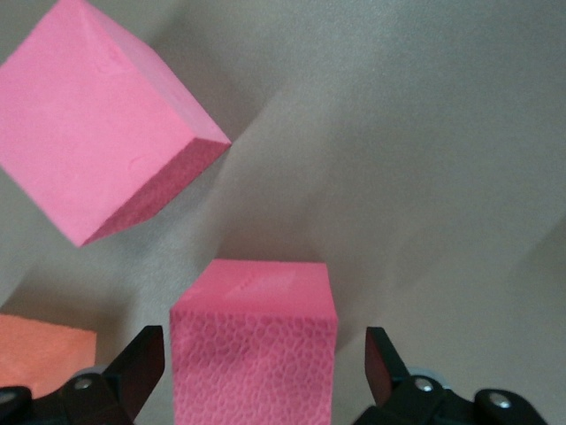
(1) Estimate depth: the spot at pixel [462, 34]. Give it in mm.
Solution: Its depth is about 157 millimetres.
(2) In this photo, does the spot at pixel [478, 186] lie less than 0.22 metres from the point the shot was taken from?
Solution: yes
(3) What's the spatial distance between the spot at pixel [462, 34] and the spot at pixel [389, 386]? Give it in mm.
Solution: Somewhere around 155 millimetres.
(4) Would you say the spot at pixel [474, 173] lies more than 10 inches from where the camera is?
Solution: no
